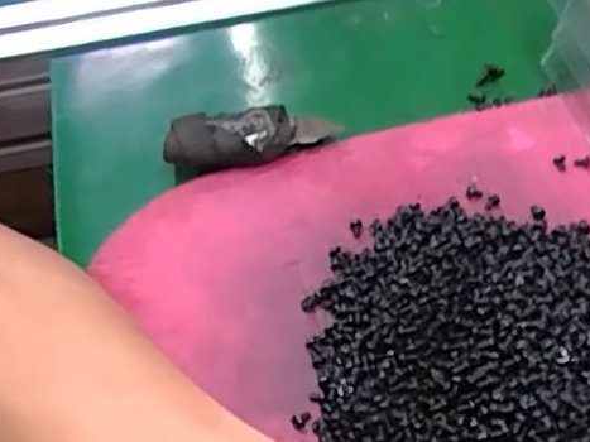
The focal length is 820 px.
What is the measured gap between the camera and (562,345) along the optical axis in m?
0.27

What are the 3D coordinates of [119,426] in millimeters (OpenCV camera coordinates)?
(-43, 51, 201)

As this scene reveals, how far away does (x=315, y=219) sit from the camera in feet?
1.04

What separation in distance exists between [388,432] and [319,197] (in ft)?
0.33

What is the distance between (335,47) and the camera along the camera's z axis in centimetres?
39.3

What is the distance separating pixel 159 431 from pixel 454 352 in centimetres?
11.4

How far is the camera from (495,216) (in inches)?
12.36

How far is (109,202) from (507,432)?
0.19 metres

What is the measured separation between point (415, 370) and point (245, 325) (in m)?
0.06

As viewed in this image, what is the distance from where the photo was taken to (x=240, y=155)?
0.34 meters

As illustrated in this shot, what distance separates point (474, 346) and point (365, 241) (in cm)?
6.0

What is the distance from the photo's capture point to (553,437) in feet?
0.83

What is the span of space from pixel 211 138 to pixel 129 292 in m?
0.07

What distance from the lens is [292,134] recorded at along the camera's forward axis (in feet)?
1.10

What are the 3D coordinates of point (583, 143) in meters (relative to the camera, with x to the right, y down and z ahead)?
(0.117, -0.032, 0.333)

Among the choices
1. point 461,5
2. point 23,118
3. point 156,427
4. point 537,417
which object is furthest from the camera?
point 23,118

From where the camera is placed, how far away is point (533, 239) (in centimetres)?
30.3

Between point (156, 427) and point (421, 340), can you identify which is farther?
point (421, 340)

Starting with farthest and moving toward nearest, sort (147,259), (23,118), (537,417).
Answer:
(23,118) > (147,259) > (537,417)

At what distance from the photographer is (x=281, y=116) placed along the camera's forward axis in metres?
0.34

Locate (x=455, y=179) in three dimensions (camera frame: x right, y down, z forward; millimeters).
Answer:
(64, -16, 327)

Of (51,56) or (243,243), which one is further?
(51,56)

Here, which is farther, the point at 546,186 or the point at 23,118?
the point at 23,118
